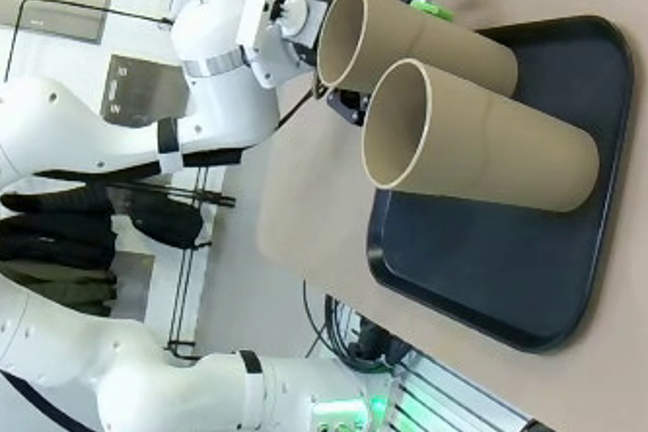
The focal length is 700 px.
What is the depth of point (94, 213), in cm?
382.1
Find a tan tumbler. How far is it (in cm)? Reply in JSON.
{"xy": [442, 135], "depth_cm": 41.4}
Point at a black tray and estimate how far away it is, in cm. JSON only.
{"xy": [510, 271], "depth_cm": 57.0}
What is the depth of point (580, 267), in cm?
49.6
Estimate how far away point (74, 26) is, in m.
3.863
